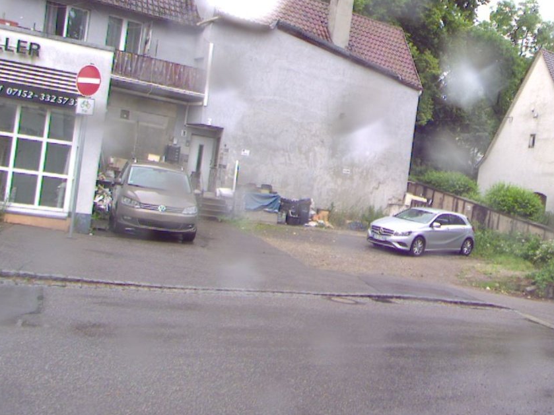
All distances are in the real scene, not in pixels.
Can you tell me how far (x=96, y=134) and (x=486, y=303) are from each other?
360 inches

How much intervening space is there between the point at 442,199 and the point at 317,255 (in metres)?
13.1

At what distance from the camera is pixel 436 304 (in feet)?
42.8

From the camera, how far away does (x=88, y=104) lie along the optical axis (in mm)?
13292

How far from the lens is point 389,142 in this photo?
27843 millimetres

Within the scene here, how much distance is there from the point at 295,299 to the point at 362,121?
695 inches

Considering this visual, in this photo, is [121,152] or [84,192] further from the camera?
[121,152]

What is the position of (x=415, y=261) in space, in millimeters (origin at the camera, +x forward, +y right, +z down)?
(18711, 4028, 1534)

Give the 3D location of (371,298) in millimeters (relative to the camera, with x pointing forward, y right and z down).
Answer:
(12547, 1842, 1706)

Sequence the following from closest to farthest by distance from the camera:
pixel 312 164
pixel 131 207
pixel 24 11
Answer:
1. pixel 131 207
2. pixel 24 11
3. pixel 312 164

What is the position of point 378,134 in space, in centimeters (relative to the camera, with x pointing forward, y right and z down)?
(2769, 434, -302)

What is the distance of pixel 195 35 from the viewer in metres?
26.3

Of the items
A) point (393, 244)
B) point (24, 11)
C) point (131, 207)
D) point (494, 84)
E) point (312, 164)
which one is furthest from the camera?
point (494, 84)

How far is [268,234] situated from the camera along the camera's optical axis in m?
20.8

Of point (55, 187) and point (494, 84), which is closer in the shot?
point (55, 187)

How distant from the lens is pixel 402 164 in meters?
28.1

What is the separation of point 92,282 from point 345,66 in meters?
19.5

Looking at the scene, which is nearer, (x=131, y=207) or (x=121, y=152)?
(x=131, y=207)

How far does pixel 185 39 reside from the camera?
26170mm

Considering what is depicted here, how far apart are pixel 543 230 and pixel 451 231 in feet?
10.5

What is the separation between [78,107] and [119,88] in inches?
492

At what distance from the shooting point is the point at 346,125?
2722cm

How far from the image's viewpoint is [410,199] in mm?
28371
